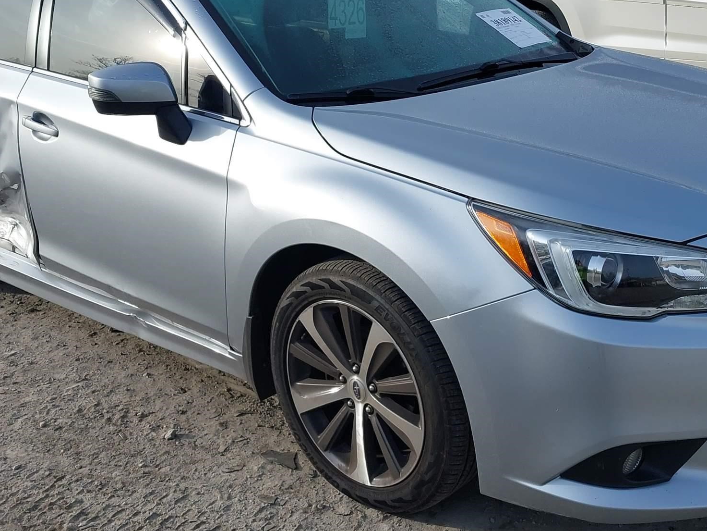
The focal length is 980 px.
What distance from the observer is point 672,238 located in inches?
94.8

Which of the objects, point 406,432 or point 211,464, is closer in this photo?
point 406,432

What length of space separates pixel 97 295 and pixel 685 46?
4.86 metres

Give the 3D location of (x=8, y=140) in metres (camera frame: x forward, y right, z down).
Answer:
(3.97, -1.38, -0.50)

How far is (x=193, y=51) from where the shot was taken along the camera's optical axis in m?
3.26

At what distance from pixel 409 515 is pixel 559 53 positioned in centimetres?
189

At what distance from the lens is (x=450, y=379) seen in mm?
2606

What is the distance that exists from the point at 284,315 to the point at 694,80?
5.79 ft

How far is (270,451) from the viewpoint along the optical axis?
3399mm

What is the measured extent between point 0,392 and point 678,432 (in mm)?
2642

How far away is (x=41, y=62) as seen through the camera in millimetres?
3894

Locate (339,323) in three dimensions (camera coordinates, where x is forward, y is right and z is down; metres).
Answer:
(2.89, -0.04, 0.17)

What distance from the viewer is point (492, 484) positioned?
2649mm

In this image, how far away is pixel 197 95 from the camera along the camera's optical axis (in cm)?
324

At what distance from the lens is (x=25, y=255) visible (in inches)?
161

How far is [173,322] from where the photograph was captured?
11.3ft

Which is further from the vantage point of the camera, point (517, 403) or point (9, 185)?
point (9, 185)

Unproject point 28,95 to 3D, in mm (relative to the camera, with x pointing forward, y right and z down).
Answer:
(3857, -1270, -665)

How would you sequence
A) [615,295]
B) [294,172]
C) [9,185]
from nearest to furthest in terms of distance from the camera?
[615,295], [294,172], [9,185]

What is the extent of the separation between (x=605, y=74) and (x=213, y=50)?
1.42m

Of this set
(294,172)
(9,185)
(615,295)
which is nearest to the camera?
(615,295)

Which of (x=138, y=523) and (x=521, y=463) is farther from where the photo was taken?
(x=138, y=523)

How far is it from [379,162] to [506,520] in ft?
3.71
